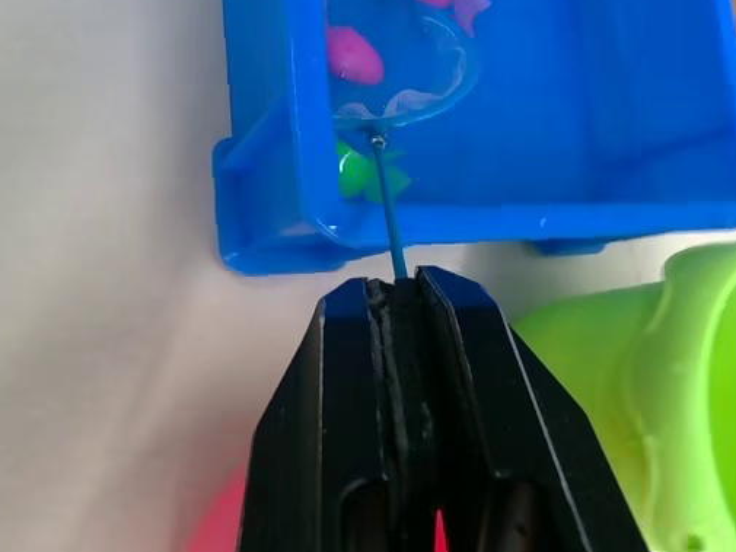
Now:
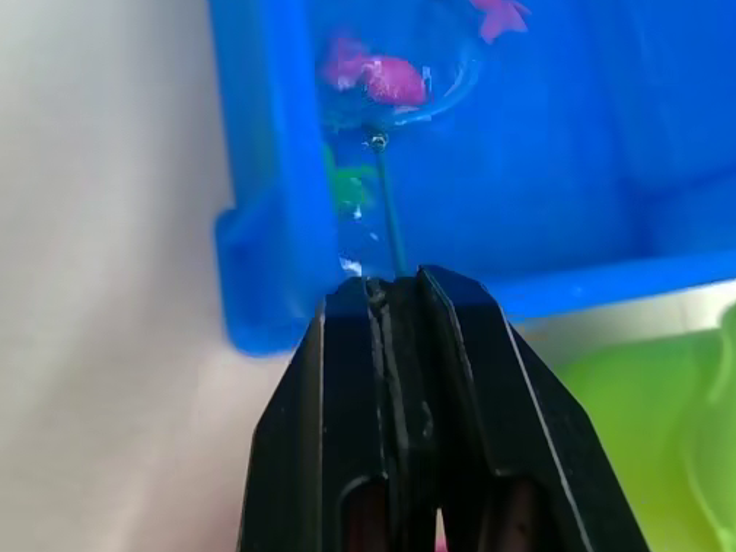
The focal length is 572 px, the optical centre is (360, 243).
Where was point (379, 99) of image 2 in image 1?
moved
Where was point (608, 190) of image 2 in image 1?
[577, 156]
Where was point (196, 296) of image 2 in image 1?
[196, 216]
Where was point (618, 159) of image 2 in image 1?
[588, 129]
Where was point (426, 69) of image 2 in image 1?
moved
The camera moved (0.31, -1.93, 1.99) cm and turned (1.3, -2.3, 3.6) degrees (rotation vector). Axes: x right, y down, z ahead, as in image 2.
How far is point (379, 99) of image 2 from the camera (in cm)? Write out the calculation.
In image 1: it moved, so can't triangulate
Estimated depth ≈ 20.3 cm
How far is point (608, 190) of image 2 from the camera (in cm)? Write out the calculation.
In image 1: (577, 156)
Lens distortion: small
Corrected for the turn = (577, 156) rotated by (-1.3, 2.3, -3.6) degrees = (597, 154)
Disparity in y = 154 - 190 = -36 px
Pixels from centre = 154 - 243 = -89 px
Depth = (focal length * move down - pixels from centre * move ahead) / disparity = (572 * (-1.93) - (-89) * 1.99) / (-36) = (-1103.96 - (-177.11)) / (-36) = -926.85 / (-36) = 25.7 cm
